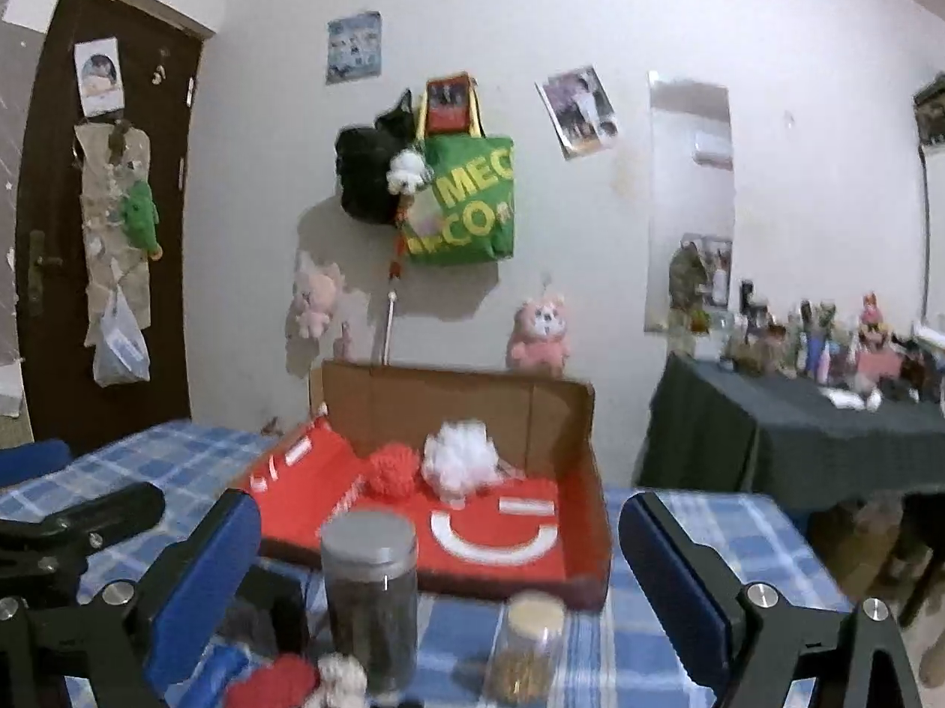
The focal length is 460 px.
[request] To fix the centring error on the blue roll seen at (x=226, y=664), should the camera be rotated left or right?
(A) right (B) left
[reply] B
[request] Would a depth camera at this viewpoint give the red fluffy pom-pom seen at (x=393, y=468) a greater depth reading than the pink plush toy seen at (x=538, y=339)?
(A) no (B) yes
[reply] A
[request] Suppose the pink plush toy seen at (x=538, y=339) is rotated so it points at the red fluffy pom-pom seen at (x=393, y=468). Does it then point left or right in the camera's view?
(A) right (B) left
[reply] B
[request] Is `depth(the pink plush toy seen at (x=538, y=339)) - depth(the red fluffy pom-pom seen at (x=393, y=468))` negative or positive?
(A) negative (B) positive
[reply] B
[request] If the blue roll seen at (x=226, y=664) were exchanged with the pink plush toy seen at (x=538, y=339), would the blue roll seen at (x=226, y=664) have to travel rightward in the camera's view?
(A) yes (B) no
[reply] A
